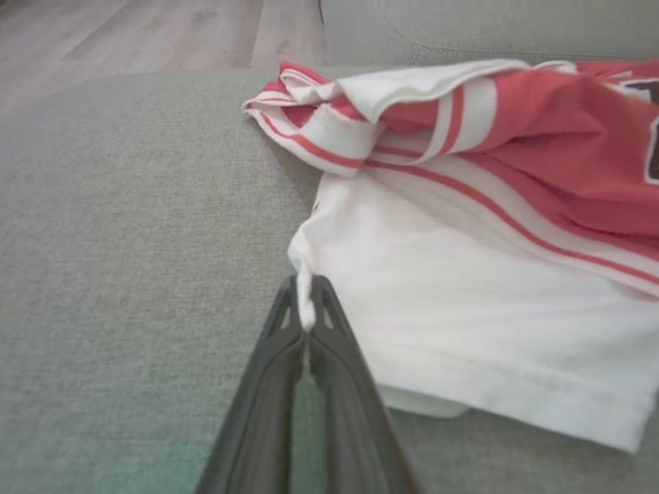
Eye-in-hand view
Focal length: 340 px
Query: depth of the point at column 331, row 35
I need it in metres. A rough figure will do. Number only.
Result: 0.85
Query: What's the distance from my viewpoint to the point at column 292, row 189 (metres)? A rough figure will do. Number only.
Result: 0.16
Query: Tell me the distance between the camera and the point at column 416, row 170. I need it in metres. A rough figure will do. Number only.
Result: 0.13
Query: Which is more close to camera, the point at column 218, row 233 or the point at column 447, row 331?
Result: point at column 447, row 331
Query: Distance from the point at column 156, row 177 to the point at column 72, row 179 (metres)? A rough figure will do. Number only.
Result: 0.05
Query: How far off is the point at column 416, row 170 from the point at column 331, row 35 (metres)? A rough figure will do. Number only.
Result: 0.87
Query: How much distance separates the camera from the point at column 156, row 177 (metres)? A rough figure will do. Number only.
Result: 0.16
